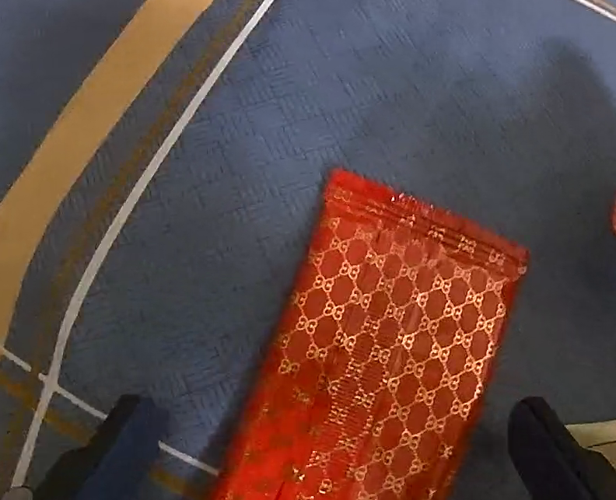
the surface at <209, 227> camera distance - 131 mm
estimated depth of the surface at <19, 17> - 160 mm
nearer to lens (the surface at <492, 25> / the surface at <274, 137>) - the surface at <274, 137>
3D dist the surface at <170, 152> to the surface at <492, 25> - 129 mm
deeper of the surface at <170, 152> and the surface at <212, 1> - the surface at <212, 1>
